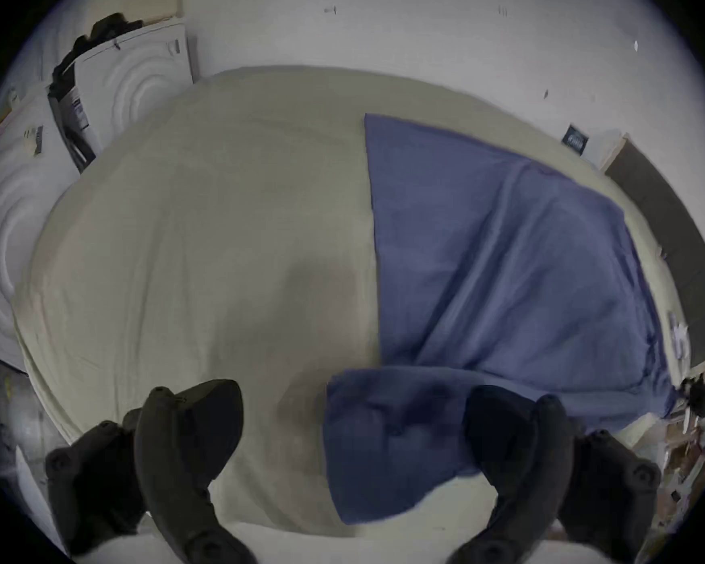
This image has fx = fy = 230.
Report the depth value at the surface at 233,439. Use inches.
3 inches.

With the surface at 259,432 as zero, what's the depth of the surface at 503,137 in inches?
10 inches.

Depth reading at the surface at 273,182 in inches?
8 inches.

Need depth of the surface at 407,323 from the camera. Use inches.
6 inches.

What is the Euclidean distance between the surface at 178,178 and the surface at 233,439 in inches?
11 inches.

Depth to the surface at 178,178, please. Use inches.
8 inches.

